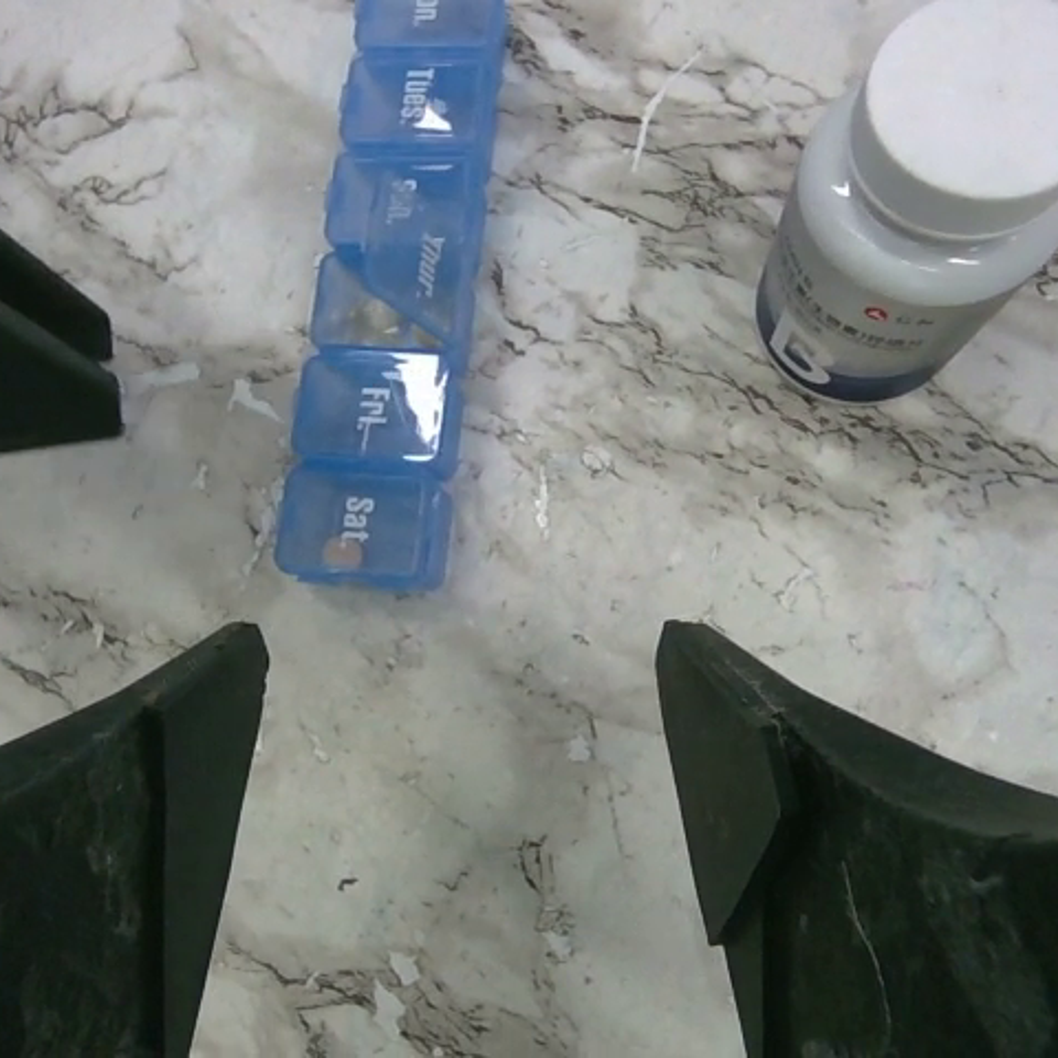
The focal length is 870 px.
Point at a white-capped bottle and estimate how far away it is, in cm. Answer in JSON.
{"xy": [933, 197], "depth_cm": 13.9}
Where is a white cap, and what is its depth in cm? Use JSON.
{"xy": [988, 100], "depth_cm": 13.7}
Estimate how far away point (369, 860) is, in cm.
21.5
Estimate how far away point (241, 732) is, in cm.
13.5
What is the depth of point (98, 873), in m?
0.09
